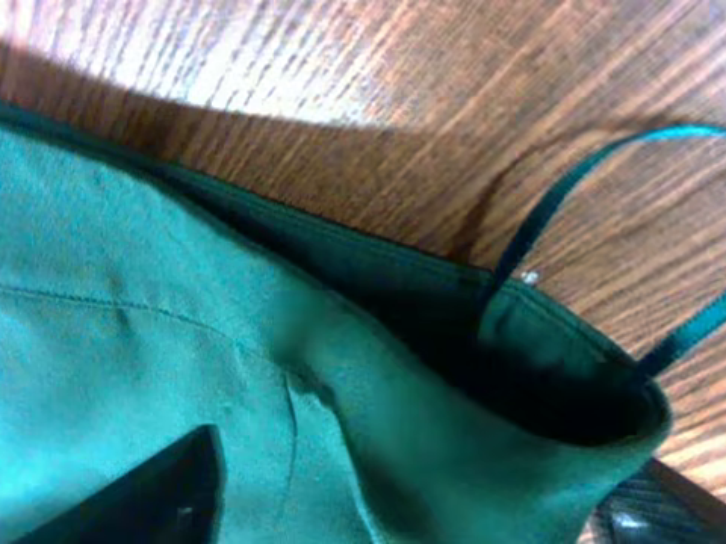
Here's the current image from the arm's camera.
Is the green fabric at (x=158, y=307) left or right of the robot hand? Left.
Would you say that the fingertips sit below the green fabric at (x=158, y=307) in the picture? Yes.
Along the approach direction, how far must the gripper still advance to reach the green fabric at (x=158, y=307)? 2.0 centimetres.
